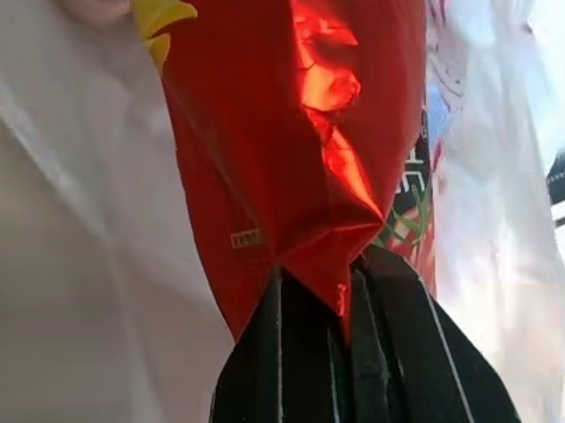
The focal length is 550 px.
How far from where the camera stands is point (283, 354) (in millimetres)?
63

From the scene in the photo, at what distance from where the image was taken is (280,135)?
0.240 feet

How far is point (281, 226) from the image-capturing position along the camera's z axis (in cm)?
7.2

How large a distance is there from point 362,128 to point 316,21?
0.017m

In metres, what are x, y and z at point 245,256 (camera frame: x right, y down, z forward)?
(-0.007, 0.008, 0.099)

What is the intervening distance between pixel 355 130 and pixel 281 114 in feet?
0.033

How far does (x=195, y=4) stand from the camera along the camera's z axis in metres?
0.083

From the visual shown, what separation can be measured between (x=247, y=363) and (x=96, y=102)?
142mm

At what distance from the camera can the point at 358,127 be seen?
0.244ft

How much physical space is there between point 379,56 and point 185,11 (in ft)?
0.098

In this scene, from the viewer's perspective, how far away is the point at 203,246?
11.1 cm

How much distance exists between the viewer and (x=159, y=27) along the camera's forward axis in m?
0.085

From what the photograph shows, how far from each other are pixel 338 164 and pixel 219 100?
0.069ft

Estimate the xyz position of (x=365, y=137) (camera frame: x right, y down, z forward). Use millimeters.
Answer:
(11, -10, 74)

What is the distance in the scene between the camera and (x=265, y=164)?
0.243ft

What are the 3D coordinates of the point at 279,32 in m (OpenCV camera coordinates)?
(-0.001, -0.025, 0.077)

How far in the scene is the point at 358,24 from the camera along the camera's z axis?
0.264ft
